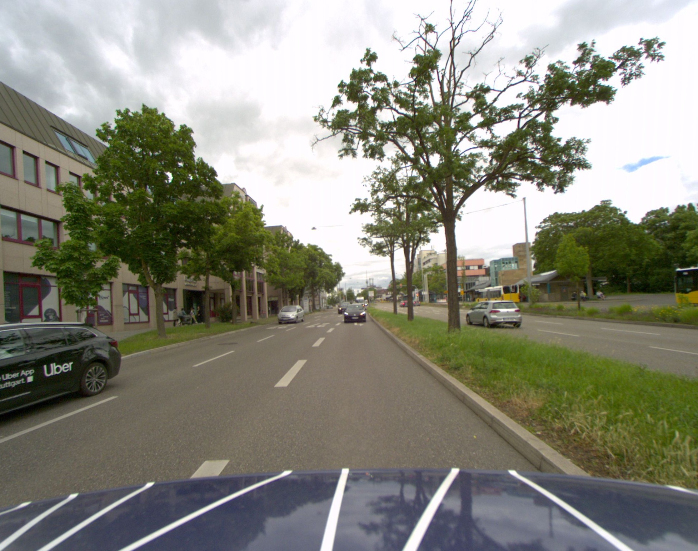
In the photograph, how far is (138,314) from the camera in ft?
82.3

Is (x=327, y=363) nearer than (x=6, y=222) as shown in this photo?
Yes

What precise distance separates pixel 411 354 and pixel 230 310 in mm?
24829

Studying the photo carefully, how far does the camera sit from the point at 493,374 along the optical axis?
18.6 feet

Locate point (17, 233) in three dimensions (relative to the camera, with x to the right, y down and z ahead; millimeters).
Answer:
(-20861, -2592, 20593)

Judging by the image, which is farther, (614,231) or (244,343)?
(614,231)

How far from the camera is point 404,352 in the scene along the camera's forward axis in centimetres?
995

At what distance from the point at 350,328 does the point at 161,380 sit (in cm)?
1431

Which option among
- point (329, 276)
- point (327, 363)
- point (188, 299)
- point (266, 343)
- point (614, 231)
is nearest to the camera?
point (327, 363)

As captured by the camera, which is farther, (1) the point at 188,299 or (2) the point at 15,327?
(1) the point at 188,299

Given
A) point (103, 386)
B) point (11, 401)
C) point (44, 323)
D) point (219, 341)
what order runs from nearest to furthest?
1. point (11, 401)
2. point (103, 386)
3. point (219, 341)
4. point (44, 323)

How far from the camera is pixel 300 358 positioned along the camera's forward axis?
10.1 metres

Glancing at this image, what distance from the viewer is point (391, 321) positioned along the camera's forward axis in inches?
813

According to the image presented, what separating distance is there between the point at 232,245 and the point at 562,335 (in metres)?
19.4

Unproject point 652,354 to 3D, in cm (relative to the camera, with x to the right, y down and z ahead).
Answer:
(824, 216, 873)

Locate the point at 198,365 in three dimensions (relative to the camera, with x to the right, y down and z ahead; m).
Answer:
(-4.59, 2.76, 9.60)

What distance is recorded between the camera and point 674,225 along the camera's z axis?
5440 cm

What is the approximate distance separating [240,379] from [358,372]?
2802 millimetres

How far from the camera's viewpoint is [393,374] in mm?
7309

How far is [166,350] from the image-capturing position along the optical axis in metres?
12.6

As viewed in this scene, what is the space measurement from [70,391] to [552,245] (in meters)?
51.6

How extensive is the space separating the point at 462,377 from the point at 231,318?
28.0 m

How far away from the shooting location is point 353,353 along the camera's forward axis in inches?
424
